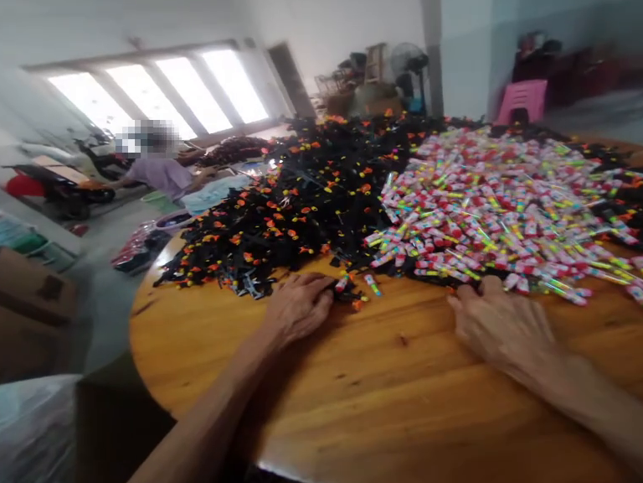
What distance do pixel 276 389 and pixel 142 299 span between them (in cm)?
43.2

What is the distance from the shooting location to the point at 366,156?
456 millimetres

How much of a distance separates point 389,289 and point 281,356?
0.603ft

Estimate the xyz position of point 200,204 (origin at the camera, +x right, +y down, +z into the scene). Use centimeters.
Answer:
(-68.2, -29.4, 163.2)

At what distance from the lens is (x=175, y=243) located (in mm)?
805

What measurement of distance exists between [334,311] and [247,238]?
0.273m

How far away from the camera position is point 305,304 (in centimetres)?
36.1

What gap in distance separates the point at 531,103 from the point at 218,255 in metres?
3.266

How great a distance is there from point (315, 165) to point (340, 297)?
309 mm

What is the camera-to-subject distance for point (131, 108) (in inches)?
252.33

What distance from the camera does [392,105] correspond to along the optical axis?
400.7cm

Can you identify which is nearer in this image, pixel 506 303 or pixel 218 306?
pixel 506 303

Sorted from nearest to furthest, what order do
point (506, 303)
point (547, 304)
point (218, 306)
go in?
point (506, 303), point (547, 304), point (218, 306)

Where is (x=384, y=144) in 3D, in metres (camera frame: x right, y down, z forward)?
(0.130, -0.263, 0.504)

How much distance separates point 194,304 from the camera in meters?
0.538

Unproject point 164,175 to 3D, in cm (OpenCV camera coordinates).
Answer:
(-112.7, -65.8, 208.5)

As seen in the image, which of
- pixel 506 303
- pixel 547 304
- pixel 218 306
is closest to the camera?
pixel 506 303

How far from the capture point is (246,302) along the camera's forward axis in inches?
19.27

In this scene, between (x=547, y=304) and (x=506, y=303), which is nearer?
(x=506, y=303)

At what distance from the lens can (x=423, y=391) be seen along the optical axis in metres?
0.282

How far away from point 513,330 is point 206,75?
28.484 ft

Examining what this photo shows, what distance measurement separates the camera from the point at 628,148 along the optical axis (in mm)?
464
